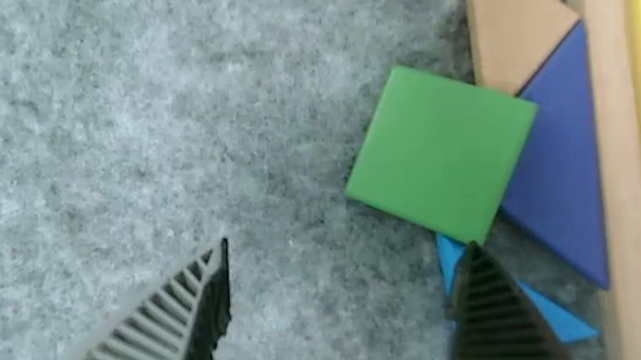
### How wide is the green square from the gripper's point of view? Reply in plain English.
Around 34 mm across.

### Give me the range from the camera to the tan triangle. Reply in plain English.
It's 130 mm away.

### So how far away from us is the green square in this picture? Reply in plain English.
Estimated at 125 mm.

